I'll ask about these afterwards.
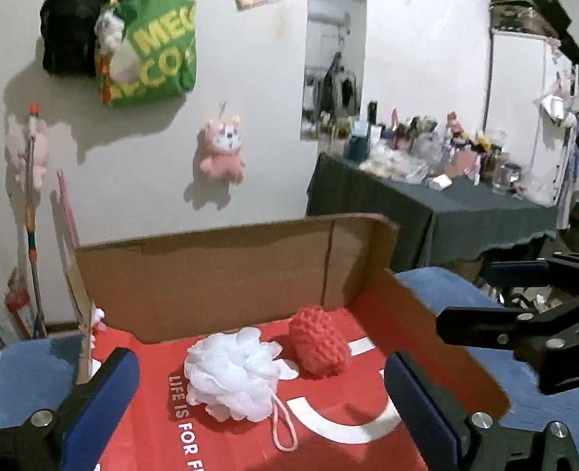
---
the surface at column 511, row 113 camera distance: 1460 millimeters
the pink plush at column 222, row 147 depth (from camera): 1071 millimeters
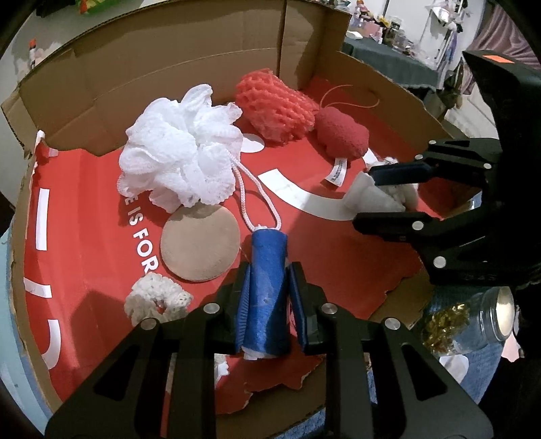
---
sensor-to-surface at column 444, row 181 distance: 159 millimeters
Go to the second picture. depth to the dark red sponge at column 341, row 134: 169 millimeters
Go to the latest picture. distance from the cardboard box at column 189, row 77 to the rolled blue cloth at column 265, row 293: 206 millimeters
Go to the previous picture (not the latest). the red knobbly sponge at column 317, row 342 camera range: 311 millimeters
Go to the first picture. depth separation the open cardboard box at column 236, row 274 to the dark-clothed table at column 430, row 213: 474 millimeters
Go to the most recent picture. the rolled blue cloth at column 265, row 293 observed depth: 100 millimeters
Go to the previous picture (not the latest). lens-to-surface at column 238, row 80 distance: 1076 millimeters
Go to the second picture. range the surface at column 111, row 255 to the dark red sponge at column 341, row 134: 213 millimeters
